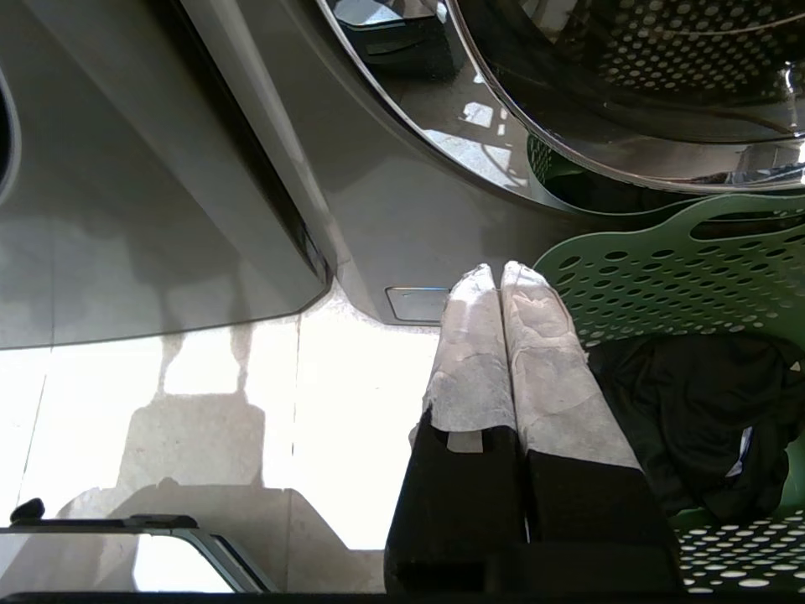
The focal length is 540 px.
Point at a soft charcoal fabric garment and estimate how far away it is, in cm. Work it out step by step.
Pixel: (695, 388)
Opposite edges: (698, 336), (704, 506)
Size in pixels = √((704 − 698)² + (506 − 336)²) = 170 px
Real size ≈ 18.8 cm
Depth = focal length × real size ÷ size in pixels = 540 × 18.8 ÷ 170 = 59.7 cm
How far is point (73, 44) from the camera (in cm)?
30.0
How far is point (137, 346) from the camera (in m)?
0.714
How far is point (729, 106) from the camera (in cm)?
34.3
